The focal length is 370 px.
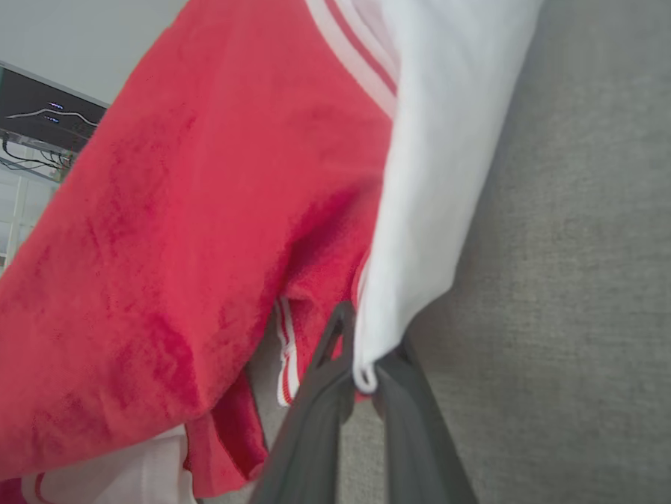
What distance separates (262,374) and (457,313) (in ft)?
0.311

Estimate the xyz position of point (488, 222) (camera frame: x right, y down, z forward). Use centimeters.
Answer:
(4.8, -0.9, 11.2)

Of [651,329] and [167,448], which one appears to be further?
[167,448]

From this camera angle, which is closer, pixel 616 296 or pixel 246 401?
pixel 616 296

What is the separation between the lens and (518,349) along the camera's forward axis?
0.325 feet

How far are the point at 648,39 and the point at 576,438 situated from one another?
108 millimetres

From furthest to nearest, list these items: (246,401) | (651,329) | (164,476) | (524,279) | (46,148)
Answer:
(46,148), (164,476), (246,401), (524,279), (651,329)

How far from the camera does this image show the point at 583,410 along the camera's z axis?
8.6 cm

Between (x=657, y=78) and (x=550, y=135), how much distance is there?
29 mm

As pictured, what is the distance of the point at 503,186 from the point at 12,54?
1.030 m

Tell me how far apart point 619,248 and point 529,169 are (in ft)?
0.110

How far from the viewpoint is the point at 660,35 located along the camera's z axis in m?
0.091

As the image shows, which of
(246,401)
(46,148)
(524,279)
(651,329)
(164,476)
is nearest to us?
(651,329)

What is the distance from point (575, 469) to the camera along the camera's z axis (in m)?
0.086

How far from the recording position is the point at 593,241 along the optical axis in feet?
0.301

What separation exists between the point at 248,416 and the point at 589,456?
0.133 metres

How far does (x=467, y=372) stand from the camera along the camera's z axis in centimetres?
10.8

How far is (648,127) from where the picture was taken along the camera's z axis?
88mm

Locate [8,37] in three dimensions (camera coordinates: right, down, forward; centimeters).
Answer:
(-63.0, -41.2, 71.0)

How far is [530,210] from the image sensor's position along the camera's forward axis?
104 mm

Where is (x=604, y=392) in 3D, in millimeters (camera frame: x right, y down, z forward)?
(64, 34, 84)

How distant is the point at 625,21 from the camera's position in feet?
0.320

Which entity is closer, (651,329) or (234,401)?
(651,329)
